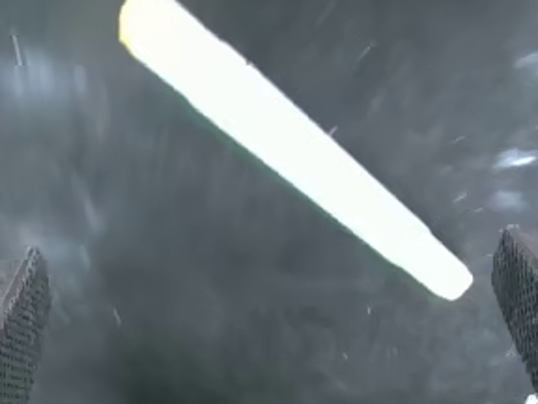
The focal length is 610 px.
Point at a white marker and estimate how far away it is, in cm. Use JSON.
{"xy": [193, 60], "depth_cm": 17.5}
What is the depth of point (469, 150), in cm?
21.7
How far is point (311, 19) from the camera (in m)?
0.189
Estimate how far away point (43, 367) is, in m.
0.210
